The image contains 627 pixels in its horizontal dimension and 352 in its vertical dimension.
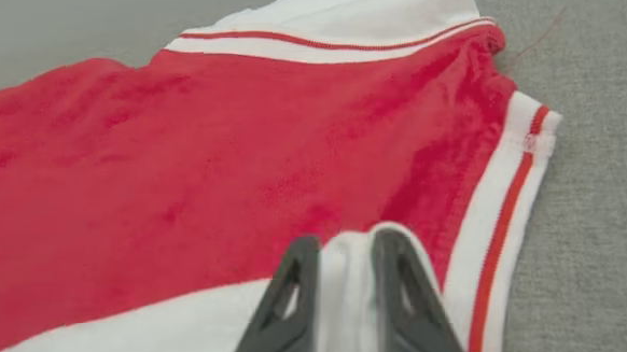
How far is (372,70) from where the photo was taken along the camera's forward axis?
8.26 inches

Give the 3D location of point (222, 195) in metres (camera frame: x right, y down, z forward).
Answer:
(-0.032, 0.007, 0.188)

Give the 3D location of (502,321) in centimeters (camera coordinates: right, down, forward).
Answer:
(4.7, 3.7, 13.0)

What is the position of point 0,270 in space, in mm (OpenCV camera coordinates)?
(-116, 35, 199)

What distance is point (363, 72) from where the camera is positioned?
21.1cm

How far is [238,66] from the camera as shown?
23.7 centimetres

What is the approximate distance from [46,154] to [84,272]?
9.0 cm

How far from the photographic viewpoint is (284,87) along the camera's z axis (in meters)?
0.221

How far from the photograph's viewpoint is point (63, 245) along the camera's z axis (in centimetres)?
19.9

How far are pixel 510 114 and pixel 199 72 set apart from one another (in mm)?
138

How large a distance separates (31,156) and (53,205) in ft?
0.156

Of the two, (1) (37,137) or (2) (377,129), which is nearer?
(2) (377,129)

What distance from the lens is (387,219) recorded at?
150mm

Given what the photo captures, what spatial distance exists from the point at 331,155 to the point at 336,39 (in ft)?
0.231

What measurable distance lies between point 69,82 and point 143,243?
13.3 centimetres

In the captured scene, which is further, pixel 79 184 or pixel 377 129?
pixel 79 184

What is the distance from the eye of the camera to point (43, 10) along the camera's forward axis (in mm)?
778

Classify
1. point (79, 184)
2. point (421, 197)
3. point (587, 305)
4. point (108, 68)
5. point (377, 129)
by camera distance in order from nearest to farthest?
point (587, 305), point (421, 197), point (377, 129), point (79, 184), point (108, 68)

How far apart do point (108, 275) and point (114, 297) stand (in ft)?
0.038

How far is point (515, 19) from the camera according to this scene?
22.8 cm

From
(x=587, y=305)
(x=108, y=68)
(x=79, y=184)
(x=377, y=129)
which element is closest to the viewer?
(x=587, y=305)

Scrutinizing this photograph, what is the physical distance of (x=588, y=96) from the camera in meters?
0.178
